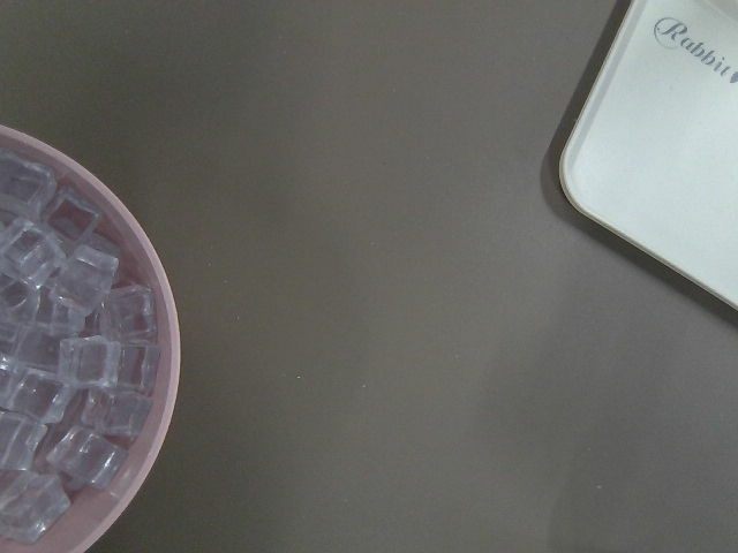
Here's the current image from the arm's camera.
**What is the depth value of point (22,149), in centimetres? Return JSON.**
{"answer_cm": 22.4}

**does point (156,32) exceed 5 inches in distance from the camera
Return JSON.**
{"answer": true}

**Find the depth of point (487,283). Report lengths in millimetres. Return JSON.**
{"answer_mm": 365}

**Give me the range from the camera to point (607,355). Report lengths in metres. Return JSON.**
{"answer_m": 0.383}

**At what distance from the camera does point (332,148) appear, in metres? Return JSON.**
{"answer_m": 0.345}

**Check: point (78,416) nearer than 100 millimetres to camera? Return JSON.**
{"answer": false}

